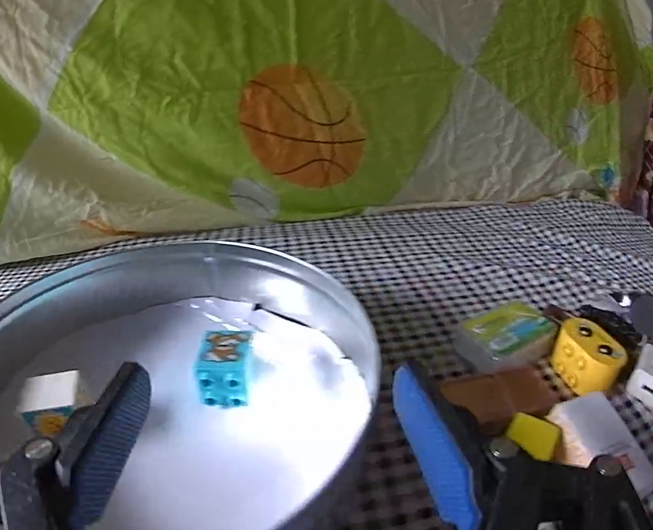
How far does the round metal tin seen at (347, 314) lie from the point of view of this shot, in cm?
23.2 cm

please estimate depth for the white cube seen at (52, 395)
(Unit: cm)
17.9 cm

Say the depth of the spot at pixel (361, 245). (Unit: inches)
18.3 in

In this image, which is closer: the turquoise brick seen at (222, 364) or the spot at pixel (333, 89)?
The turquoise brick seen at (222, 364)

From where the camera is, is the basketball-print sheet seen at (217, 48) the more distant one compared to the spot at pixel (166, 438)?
Yes

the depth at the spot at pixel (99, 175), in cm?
42.4 cm

